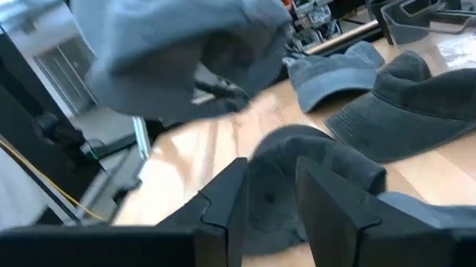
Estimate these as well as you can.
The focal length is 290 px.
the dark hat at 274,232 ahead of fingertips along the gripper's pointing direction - 13.4 centimeters
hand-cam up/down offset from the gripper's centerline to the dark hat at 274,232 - down by 15.2 centimeters
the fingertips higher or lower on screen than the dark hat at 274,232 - higher
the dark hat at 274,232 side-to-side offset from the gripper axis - right by 2.3 centimeters
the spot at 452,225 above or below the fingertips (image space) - below
